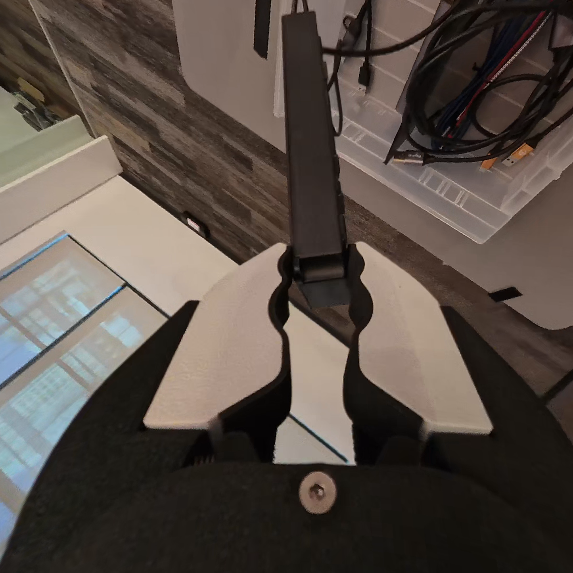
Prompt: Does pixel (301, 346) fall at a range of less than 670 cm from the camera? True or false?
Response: true

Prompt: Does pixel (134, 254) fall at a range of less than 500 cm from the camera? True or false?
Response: true

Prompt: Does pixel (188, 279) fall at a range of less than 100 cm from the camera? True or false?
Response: false

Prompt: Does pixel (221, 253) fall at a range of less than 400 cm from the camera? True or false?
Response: true

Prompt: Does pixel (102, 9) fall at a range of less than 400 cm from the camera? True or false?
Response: true

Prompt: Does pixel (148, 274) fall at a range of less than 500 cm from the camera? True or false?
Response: true

